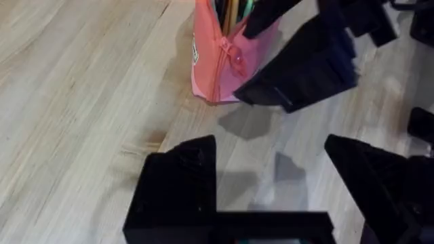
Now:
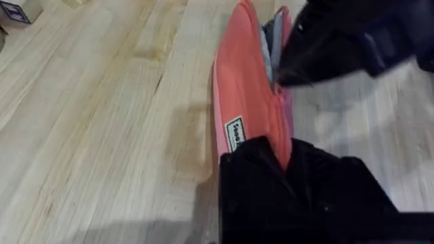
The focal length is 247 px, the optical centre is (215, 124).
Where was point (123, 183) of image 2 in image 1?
[123, 78]
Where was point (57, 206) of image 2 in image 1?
[77, 84]
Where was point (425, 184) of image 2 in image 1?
[363, 131]
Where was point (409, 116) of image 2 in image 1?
[376, 76]
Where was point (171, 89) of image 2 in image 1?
[173, 16]
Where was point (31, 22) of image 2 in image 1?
out of view
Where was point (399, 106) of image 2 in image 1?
[371, 65]
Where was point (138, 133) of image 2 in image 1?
[141, 46]
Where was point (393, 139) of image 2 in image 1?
[352, 91]
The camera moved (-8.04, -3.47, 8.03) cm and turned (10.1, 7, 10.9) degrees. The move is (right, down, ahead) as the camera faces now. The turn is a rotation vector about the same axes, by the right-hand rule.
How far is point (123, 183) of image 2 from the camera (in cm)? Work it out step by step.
Match in image 1: (123, 78)
Lens distortion: small
Corrected for the turn = (123, 78) rotated by (-10.1, -7, -10.9) degrees = (85, 142)
Disparity in y = 142 − 183 = -41 px
Pixels from centre = 142 − 124 = 18 px
Depth = (focal length × move down − pixels from centre × move ahead) ÷ disparity = (247 × (-3.47) − 18 × 8.03) ÷ (-41) = (-857.09 − 144.54) ÷ (-41) = -1001.63 ÷ (-41) = 24.4 cm
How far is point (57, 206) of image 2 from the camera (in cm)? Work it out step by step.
Match in image 1: (77, 84)
Lens distortion: small
Corrected for the turn = (77, 84) rotated by (-10.1, -7, -10.9) degrees = (34, 158)
Disparity in y = 158 − 206 = -48 px
Pixels from centre = 158 − 124 = 34 px
Depth = (focal length × move down − pixels from centre × move ahead) ÷ disparity = (247 × (-3.47) − 34 × 8.03) ÷ (-48) = (-857.09 − 273.02) ÷ (-48) = -1130.11 ÷ (-48) = 23.5 cm
